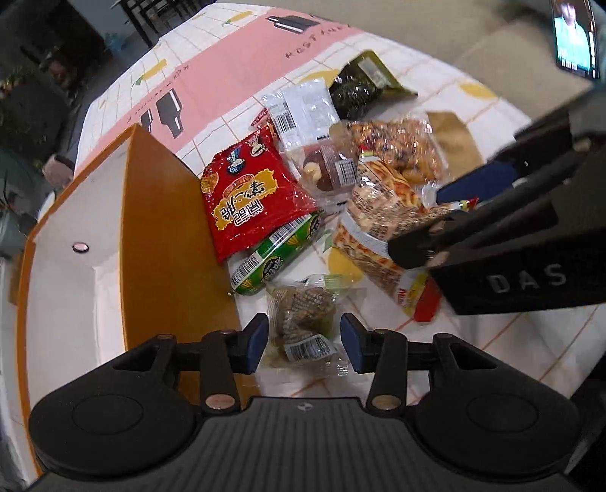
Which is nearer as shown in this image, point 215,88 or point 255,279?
point 255,279

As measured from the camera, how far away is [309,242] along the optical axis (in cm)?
21.4

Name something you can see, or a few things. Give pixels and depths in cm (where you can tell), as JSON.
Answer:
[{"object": "orange box", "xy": [159, 211], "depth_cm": 17.2}, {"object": "clear-wrapped brown snack packet", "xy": [300, 320]}, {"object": "counter", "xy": [503, 340], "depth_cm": 15.2}]

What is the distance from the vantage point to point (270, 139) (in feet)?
0.797

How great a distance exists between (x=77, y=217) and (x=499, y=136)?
0.426m

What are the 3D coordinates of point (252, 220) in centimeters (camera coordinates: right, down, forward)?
(-4.0, -2.5, 21.5)

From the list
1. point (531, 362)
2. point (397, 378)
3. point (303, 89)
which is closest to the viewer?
point (397, 378)

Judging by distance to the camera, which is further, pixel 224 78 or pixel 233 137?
pixel 224 78

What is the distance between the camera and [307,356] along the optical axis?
0.141 m

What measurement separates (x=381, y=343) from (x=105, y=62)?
520.9cm

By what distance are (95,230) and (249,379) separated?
0.774 ft

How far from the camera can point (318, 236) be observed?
0.220 metres

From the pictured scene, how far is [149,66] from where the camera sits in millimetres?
550

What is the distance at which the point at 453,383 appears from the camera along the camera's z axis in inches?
2.43

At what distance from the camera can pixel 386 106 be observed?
0.246 m

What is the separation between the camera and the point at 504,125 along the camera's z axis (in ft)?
0.651

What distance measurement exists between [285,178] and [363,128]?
7.6 cm

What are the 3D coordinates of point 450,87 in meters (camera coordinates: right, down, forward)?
(0.152, -0.173, 0.230)
